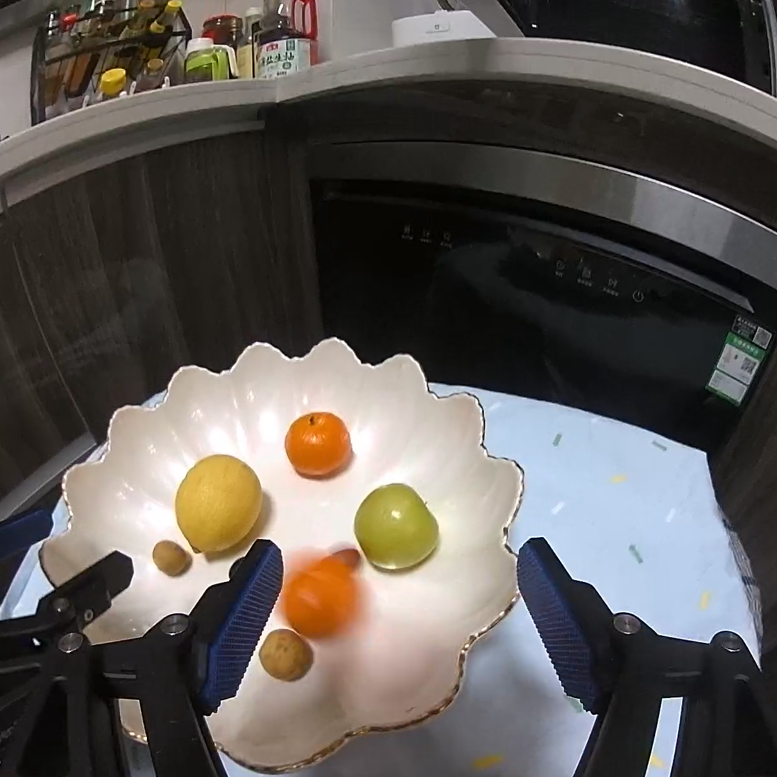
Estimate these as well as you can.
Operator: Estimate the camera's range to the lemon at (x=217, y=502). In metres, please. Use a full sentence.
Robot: The camera's distance to the lemon at (x=217, y=502) comes out to 0.206 m.
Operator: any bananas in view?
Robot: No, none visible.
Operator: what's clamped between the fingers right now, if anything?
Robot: Nothing, the jaws are open.
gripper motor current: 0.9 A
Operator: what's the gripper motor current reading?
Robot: 0.9 A
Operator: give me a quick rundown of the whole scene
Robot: A kitchen with dark wood-look cabinets, a black built-in appliance and a counter with bottles on it. In front is a table with a light blue cloth and a scalloped white bowl with several fruits in it. Black gripper fingers with blue pads reach in from the bottom of the view.
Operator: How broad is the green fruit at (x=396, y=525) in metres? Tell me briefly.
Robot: The width of the green fruit at (x=396, y=525) is 0.044 m.
